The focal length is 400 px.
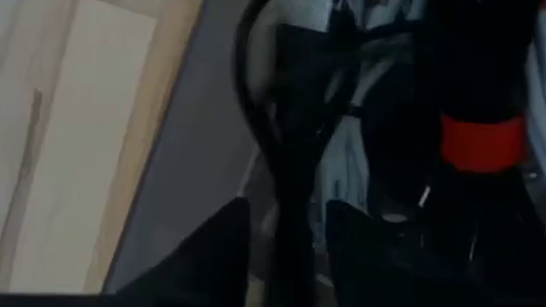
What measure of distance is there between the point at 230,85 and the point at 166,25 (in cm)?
3.8

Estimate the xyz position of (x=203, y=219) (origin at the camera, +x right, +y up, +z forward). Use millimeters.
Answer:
(-30, -29, 174)

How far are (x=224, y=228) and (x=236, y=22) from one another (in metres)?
0.102

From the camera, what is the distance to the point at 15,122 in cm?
18.8

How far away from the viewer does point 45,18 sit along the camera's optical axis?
0.177 m

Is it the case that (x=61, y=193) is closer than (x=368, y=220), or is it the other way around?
(x=368, y=220)

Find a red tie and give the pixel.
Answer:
(483, 143)

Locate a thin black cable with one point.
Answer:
(280, 148)

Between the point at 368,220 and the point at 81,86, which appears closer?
the point at 368,220

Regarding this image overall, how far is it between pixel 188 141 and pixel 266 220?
0.047m

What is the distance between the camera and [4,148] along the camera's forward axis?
0.626 ft

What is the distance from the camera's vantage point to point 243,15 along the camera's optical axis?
156 mm

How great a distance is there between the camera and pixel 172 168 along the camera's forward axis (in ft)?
0.571

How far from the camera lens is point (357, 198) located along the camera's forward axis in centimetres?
12.8

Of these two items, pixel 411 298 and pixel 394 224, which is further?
pixel 394 224

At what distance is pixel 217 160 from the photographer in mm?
169

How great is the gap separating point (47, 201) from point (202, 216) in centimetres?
8.0

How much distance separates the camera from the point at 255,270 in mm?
172

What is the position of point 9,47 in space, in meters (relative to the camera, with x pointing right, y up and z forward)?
(-0.124, 0.050, 0.183)
